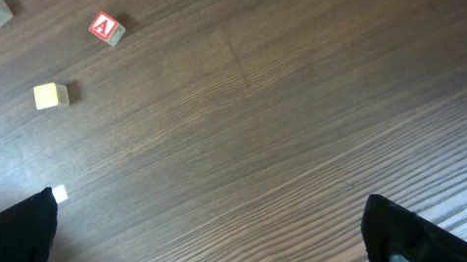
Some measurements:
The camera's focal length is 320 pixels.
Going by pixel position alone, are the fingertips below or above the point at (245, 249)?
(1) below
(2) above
2
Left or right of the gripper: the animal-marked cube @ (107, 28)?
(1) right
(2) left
2
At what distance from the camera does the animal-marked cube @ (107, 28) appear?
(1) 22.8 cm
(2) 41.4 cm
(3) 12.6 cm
2
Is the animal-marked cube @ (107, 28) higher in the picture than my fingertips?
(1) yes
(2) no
1
